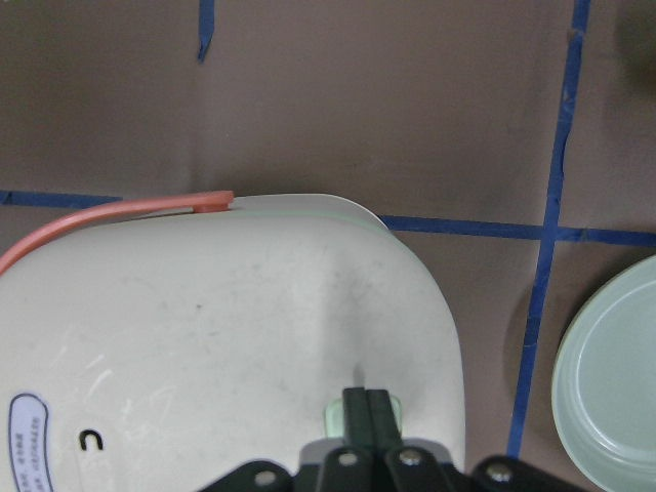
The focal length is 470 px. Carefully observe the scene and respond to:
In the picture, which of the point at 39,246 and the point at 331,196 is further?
the point at 331,196

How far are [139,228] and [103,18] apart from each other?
0.219 meters

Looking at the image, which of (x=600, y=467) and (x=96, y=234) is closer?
(x=96, y=234)

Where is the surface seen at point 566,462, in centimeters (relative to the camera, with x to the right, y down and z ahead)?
(18.1, 17.2, 36.8)

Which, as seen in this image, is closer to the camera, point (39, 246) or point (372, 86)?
point (39, 246)

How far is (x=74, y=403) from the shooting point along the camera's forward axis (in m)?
0.158

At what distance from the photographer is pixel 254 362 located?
0.156 m

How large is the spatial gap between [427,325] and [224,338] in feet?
0.223

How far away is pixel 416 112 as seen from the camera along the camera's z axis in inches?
12.57

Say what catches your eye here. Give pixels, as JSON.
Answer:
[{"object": "button", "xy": [339, 417]}]

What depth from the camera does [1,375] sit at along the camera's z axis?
157mm

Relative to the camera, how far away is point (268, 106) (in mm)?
320

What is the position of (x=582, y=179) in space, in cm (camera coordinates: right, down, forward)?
(17.1, -4.3, 32.6)

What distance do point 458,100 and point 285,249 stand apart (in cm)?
21.3

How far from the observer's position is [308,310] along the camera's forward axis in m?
0.154

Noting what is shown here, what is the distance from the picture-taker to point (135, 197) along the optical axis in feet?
1.090

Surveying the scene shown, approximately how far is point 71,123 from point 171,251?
8.87 inches

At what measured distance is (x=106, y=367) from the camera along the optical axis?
0.156m
